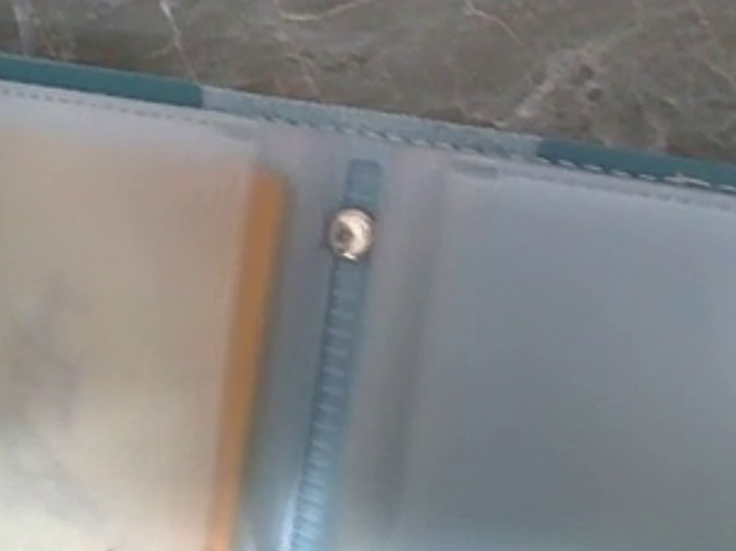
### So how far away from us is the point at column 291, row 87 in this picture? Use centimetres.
~12.3 centimetres

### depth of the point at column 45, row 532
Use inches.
~5.0 inches

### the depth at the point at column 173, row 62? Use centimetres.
~12.6 centimetres

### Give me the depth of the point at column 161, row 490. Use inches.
~4.8 inches

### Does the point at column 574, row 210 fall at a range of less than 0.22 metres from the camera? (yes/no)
yes

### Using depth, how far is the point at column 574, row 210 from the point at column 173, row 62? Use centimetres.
~5.6 centimetres

